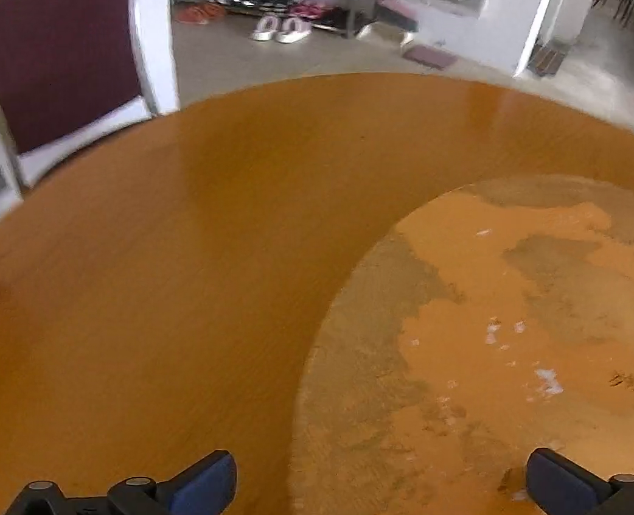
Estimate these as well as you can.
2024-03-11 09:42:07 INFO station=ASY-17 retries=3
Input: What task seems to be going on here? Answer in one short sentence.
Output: The open gripper is held over a round tabletop, but no clear task can be seen.
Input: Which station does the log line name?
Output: Station ASY-17
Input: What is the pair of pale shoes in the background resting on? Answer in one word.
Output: Floor
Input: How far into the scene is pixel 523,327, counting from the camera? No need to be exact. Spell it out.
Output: Eighteen centimetres.
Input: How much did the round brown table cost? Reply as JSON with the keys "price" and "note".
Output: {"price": null, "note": "The photo can't show what the table cost."}
